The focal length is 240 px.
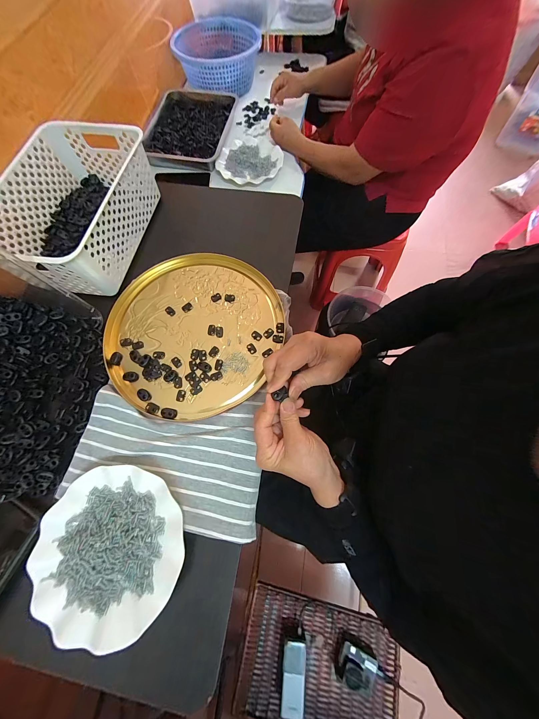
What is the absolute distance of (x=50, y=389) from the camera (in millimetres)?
382

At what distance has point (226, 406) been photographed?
1.223 feet

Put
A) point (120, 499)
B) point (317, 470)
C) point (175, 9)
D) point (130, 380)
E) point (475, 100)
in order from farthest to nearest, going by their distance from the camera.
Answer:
point (175, 9)
point (475, 100)
point (130, 380)
point (120, 499)
point (317, 470)

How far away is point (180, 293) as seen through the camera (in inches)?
17.30

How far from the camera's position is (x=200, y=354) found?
40.2 cm

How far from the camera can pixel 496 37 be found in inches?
17.08

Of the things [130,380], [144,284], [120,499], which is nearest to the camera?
[120,499]

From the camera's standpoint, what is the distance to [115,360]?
1.327 ft

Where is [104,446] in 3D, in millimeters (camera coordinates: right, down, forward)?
(-243, 129, 359)

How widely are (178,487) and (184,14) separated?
1.491 meters

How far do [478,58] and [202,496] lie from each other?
2.914ft

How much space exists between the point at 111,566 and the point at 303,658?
585 mm

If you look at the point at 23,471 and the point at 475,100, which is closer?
the point at 23,471

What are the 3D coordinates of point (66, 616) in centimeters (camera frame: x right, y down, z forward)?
(-23.5, 29.8, 28.3)

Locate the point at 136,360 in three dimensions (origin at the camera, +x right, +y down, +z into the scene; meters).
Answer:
(-0.219, 0.001, 0.400)

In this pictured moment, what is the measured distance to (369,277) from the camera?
137.3 cm

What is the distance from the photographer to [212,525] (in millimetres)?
319

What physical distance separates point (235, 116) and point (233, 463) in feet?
3.383

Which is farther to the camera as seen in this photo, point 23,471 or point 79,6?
point 79,6

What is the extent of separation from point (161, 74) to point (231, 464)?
1.183 metres

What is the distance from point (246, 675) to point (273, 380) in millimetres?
786

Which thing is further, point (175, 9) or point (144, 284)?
point (175, 9)

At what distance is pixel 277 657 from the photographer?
1.957 feet
